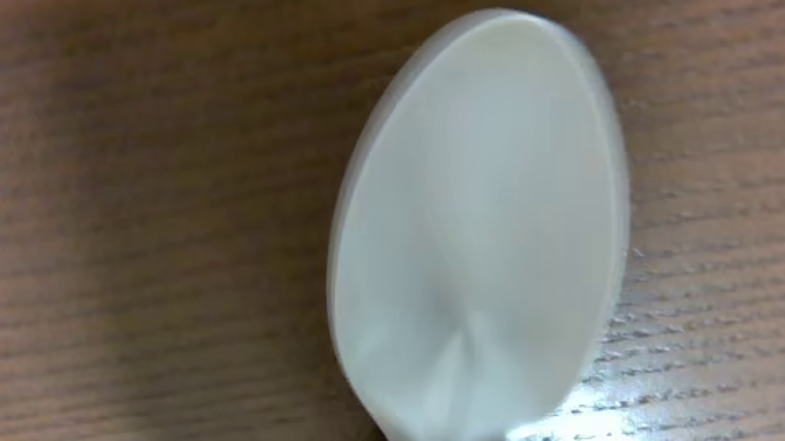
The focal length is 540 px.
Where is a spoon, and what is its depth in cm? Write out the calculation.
Pixel: (479, 235)
Endpoints: (328, 278), (604, 324)
Size in pixels = √((604 − 328)² + (324 − 278)²) = 280 px
True size ≈ 4.3 cm
Depth = focal length × true size ÷ size in pixels = 540 × 4.3 ÷ 280 = 8.3 cm
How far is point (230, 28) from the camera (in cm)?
7.1
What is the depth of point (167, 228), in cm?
8.0
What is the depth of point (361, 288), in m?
0.08
